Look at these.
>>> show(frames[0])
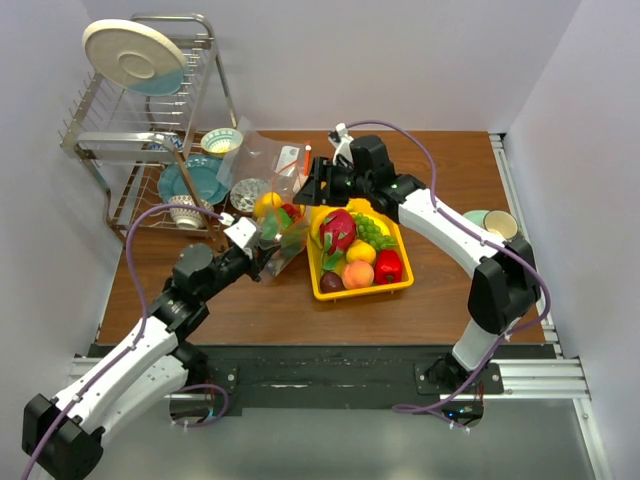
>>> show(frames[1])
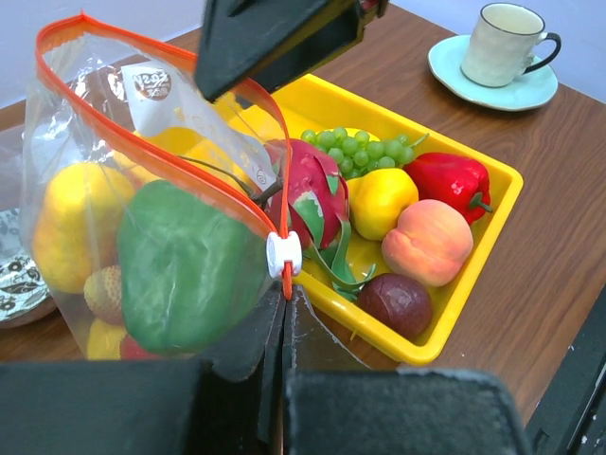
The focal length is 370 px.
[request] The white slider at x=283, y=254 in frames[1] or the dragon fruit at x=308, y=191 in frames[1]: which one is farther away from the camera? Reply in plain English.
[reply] The dragon fruit is further.
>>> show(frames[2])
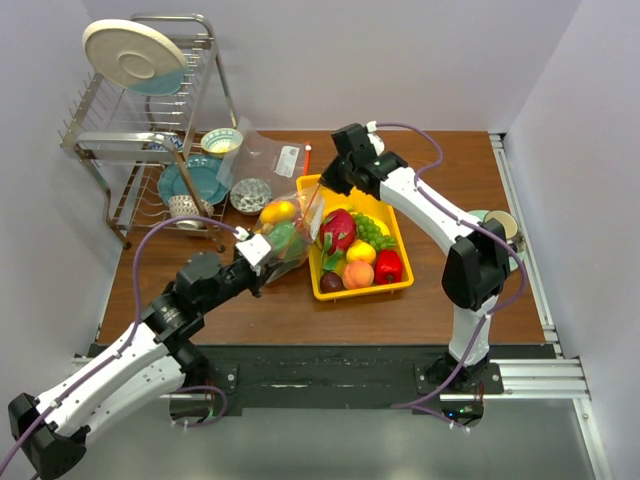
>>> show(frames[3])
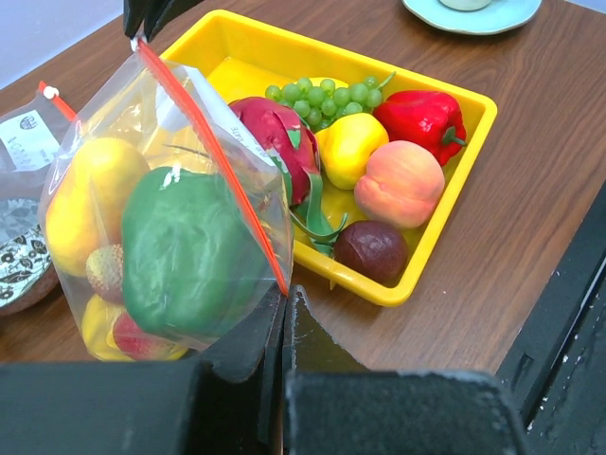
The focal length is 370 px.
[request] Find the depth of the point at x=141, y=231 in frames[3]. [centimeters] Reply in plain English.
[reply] The camera is 17.0cm from the point at x=141, y=231 in frames[3].
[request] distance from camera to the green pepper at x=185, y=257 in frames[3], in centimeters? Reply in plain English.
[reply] It's roughly 16.1cm from the lens.
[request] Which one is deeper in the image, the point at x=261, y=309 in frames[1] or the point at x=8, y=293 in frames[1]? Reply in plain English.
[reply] I think the point at x=8, y=293 in frames[1].
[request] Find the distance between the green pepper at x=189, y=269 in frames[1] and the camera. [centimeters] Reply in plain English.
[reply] It's roughly 16.8cm from the lens.
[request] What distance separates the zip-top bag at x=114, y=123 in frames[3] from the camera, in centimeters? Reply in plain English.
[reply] 22.0cm or so.
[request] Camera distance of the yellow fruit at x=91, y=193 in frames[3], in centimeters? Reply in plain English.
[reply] It's roughly 20.6cm from the lens.
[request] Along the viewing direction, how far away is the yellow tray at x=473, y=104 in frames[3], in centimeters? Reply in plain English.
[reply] 37.7cm from the camera.
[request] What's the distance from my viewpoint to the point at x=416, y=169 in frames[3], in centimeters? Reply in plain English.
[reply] Looks like 31.6cm.
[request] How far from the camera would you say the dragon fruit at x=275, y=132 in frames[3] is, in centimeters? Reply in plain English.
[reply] Maybe 32.8cm.
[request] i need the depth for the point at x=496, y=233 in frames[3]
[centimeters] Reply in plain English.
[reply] The point at x=496, y=233 in frames[3] sits about 37.0cm away.
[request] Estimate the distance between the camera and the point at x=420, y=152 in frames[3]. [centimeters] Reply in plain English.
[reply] Estimated at 32.7cm.
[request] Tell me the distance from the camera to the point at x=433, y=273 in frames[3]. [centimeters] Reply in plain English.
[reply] Depth: 35.4cm.
